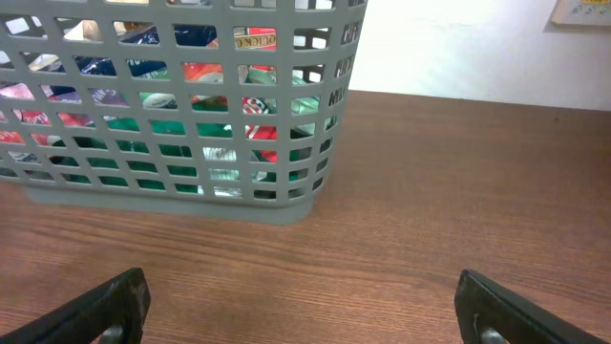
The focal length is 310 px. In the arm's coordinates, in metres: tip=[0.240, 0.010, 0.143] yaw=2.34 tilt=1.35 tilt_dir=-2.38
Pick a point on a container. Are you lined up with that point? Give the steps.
Container: pixel (181, 105)
Going straight down, the gripper lands: below the image
Gap right in the image: about -0.085 m
Gap up in the image: about 0.145 m
Image right, in the arm's axes = (cos(yaw), sin(yaw)) = (cos(2.34), sin(2.34)) = (-0.696, 0.718)
Image up, in the arm's axes = (-sin(yaw), cos(yaw)) = (-0.718, -0.696)
Move = gap right * image right + gap up * image up = -0.085 * (-0.696, 0.718) + 0.145 * (-0.718, -0.696) = (-0.045, -0.162) m
New position = tip + move = (0.240, 0.010) + (-0.045, -0.162) = (0.195, -0.152) m
Distance to move = sqrt((-0.045)^2 + (-0.162)^2) = 0.168 m
Lined up (within 0.02 m)? 0.168 >= 0.02, so no
